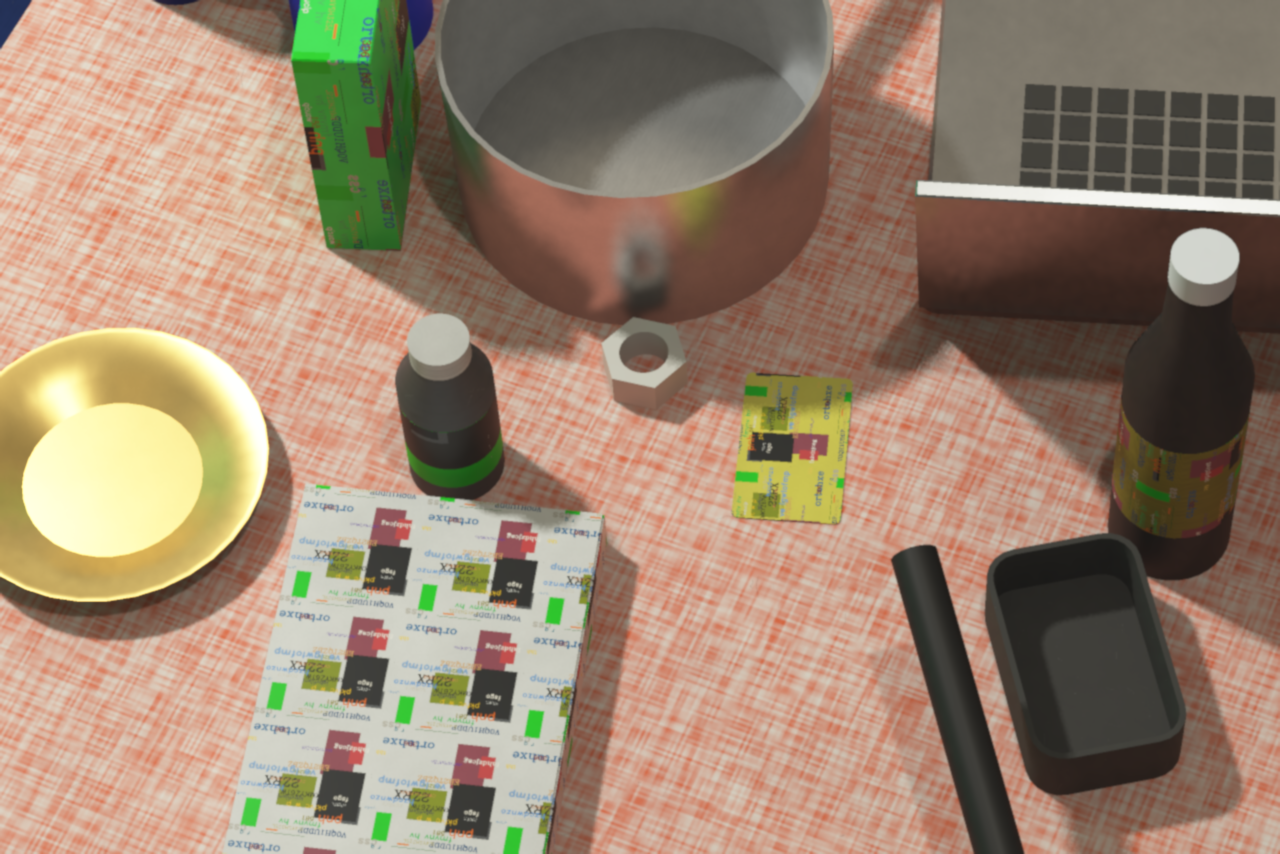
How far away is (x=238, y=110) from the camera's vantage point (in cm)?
210.5

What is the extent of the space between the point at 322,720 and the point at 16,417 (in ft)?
0.816

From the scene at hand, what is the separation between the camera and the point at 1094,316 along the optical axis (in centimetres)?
199.8

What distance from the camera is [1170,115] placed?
2.061 m

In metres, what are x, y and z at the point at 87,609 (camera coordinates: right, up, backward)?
(-0.271, -0.090, -1.942)

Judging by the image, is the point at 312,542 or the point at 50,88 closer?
the point at 312,542

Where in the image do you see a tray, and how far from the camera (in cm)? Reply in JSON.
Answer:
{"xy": [1084, 664], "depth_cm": 189.7}

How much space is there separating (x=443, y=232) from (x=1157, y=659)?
445 millimetres

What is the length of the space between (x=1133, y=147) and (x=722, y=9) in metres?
0.229

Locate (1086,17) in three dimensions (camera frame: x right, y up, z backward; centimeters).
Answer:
(23.7, 21.7, -209.9)

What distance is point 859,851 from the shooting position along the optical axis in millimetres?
1852

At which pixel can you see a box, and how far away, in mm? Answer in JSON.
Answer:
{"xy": [358, 116], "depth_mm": 1955}

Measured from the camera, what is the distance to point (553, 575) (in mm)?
1909

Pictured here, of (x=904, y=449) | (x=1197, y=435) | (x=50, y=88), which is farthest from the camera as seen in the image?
(x=50, y=88)

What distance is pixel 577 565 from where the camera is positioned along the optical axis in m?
1.911

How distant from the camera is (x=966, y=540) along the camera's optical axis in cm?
194.1

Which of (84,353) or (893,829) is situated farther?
(84,353)

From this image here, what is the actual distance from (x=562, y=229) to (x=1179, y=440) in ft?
1.098

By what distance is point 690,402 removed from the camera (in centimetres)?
199.2
